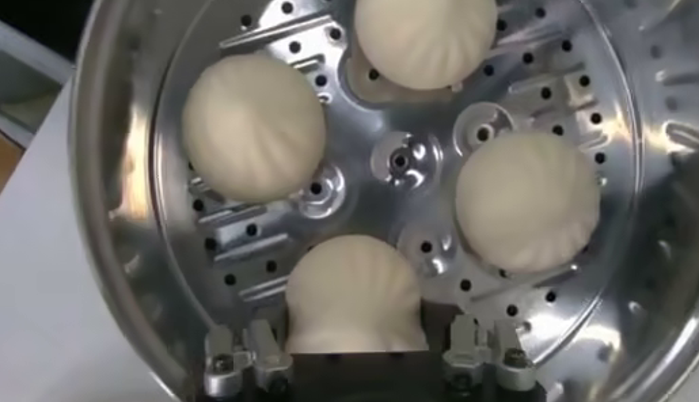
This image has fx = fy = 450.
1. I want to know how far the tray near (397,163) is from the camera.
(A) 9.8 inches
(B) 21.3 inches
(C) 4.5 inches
(A)
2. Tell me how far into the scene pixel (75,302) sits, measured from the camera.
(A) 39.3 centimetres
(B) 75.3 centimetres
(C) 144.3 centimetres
(A)
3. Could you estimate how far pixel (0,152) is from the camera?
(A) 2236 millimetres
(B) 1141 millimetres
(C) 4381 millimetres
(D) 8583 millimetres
(B)
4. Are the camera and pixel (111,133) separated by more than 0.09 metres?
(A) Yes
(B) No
(A)
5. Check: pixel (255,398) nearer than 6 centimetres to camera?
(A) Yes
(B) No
(B)
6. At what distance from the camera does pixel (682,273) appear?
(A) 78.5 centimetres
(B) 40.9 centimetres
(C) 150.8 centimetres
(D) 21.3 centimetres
(D)
